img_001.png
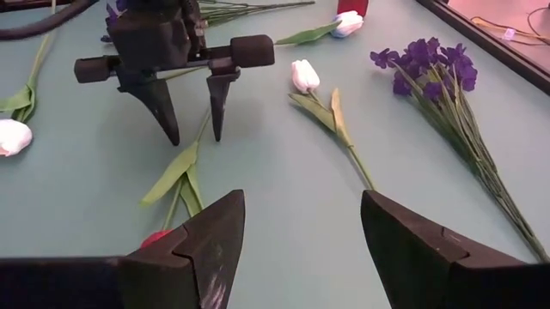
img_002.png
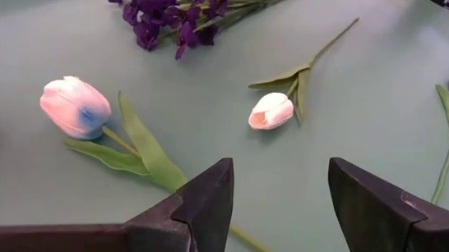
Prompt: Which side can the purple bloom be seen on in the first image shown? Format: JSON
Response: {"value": "right"}

